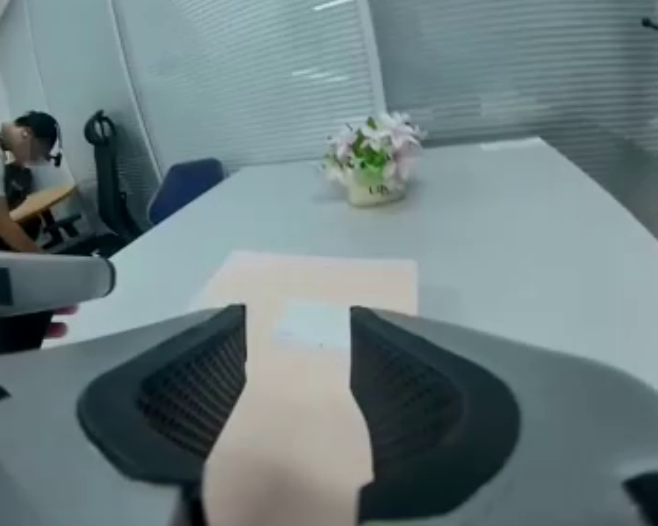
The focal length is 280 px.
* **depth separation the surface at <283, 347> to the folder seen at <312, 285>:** 2.3 inches
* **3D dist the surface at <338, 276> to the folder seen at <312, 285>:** 1.2 inches
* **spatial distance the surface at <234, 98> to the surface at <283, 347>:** 36.6 inches
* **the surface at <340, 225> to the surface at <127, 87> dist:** 49.3 inches
